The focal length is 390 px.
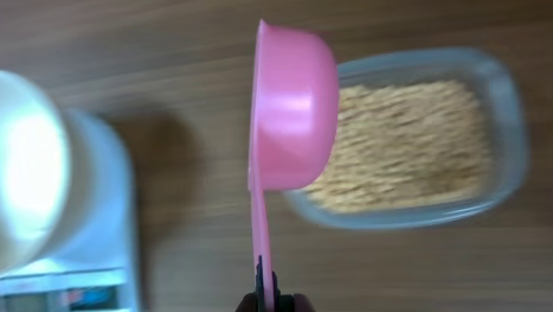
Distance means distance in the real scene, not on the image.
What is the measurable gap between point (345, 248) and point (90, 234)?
230mm

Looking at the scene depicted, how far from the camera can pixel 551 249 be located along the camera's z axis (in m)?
0.300

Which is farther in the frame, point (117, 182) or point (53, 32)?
point (53, 32)

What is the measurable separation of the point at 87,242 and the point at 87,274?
3.0 cm

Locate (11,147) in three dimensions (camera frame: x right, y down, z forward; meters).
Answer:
(-0.251, -0.008, 0.362)

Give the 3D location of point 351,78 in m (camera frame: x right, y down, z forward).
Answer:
(0.055, -0.056, 0.284)

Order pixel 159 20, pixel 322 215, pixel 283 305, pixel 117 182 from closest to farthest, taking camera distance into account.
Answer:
pixel 283 305
pixel 322 215
pixel 117 182
pixel 159 20

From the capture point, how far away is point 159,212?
37.0cm

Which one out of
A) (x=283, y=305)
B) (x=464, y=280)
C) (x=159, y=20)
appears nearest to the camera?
(x=283, y=305)

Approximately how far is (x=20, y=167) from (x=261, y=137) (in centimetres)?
32.5

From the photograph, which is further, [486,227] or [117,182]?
[117,182]

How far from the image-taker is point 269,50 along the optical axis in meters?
0.143

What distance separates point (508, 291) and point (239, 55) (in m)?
0.312

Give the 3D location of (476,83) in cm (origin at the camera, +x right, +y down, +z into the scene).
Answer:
(14.5, -5.2, 27.8)

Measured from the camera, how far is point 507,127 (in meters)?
0.256

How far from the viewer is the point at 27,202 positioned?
35.6cm

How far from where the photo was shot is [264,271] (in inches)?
3.68

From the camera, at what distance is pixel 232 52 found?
379 mm

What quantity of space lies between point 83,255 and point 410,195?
0.967ft

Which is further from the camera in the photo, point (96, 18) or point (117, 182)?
point (96, 18)

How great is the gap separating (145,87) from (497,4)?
0.337 m

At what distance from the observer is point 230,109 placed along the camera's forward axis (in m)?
0.371

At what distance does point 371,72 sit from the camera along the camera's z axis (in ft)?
0.921
